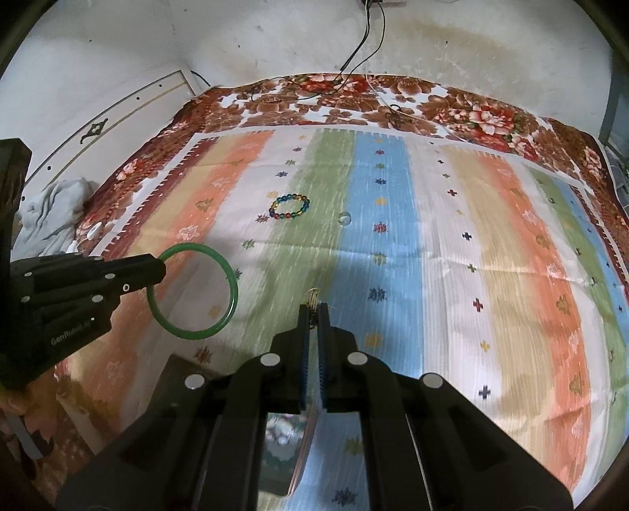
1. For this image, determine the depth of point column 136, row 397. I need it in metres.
0.199 m.
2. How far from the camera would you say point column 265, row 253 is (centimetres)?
Looks like 34.2 cm.
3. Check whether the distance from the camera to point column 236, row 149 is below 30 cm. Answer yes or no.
no
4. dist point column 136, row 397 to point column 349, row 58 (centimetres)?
Roughly 116.8 cm.
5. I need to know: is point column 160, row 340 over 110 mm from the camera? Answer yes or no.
yes
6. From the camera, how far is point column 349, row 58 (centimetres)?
It's about 73.3 cm away.
